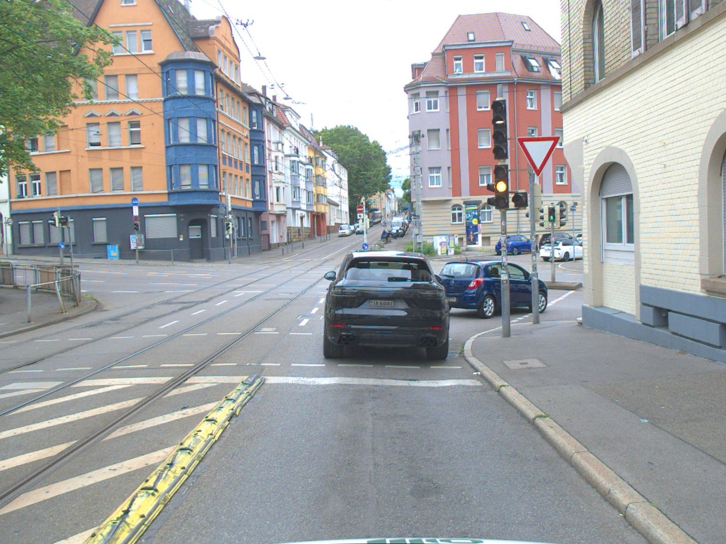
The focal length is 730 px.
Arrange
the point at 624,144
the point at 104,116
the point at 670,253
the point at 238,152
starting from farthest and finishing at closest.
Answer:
the point at 238,152
the point at 104,116
the point at 624,144
the point at 670,253

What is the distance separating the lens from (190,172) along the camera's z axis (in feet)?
182

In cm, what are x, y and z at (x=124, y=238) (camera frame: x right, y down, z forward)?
(-1825, -247, 5672)

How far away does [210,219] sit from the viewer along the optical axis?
190 ft

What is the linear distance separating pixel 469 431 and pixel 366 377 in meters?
3.22

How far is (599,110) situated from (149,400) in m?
9.75

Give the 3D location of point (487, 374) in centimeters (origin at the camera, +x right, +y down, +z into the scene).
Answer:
(170, 133, 996)

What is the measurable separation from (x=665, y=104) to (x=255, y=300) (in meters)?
15.7

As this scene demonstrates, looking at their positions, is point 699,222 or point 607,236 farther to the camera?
point 607,236

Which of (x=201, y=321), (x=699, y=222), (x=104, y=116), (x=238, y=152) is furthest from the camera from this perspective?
(x=238, y=152)

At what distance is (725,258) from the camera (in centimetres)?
944

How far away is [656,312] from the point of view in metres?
11.3

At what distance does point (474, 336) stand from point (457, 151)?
5435 centimetres

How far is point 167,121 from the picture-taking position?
55.8 m

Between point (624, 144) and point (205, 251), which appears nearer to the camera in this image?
point (624, 144)

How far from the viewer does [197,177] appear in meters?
55.2

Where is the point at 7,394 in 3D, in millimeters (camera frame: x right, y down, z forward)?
(-4230, 1389, 8864)

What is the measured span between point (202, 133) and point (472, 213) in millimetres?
23573

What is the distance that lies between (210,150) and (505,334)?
147ft

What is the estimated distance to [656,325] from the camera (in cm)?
1138

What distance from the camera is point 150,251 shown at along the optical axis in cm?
5652

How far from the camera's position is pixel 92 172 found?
56.8 meters

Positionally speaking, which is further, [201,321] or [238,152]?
[238,152]
